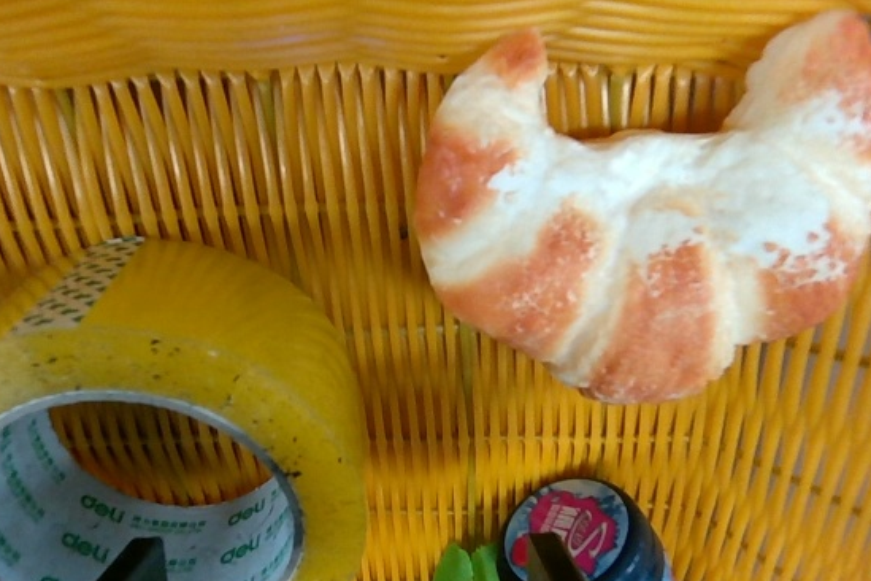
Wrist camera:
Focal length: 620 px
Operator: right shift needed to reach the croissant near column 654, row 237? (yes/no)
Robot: Yes
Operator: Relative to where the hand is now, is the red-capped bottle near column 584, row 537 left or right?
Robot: Right
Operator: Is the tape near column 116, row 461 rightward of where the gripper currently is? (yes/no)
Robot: No
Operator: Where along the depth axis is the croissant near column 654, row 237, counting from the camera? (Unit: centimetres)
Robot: 12.4 centimeters
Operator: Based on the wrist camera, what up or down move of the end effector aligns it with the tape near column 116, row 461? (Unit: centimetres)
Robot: 1.1 centimeters up
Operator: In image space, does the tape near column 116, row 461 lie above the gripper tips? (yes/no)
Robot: Yes
